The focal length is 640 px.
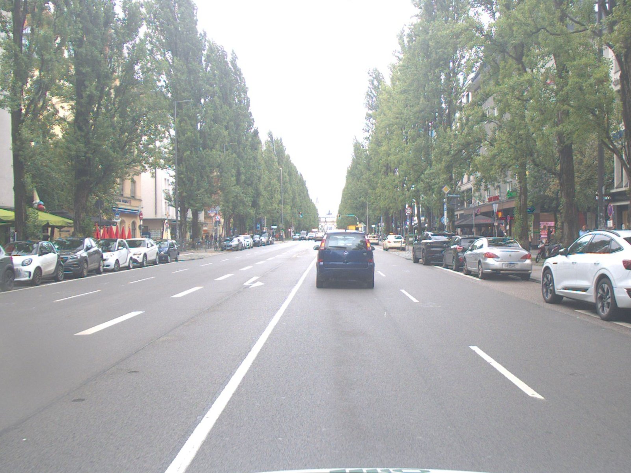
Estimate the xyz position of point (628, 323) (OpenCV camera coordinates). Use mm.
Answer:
(5468, 1456, 10887)

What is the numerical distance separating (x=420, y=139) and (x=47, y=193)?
32.0m

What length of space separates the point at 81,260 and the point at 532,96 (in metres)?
18.6

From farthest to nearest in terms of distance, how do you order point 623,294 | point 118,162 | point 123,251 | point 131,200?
point 131,200, point 118,162, point 123,251, point 623,294

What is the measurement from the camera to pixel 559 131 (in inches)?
1044

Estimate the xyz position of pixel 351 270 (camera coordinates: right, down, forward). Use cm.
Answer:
(99, 89, 1732)

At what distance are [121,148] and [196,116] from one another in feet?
82.1

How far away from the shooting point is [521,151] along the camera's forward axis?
29479 millimetres

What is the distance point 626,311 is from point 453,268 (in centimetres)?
1759

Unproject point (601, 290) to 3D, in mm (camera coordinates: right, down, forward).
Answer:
(5321, 955, 11621)

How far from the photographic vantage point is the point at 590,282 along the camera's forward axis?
12.2m

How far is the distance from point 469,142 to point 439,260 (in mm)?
8018

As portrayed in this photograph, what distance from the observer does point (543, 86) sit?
2114 cm

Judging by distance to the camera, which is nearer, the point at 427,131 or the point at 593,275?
the point at 593,275

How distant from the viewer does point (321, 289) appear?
17.6m

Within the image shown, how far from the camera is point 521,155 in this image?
97.8 ft

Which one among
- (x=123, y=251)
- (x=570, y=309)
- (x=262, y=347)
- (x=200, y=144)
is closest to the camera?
(x=262, y=347)

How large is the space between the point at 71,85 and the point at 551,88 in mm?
31513

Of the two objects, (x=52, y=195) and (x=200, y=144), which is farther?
(x=200, y=144)

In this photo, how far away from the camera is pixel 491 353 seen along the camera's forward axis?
8092mm

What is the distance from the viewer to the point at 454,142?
3578 centimetres

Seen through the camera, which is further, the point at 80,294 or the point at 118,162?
the point at 118,162

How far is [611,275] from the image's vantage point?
11.3 meters
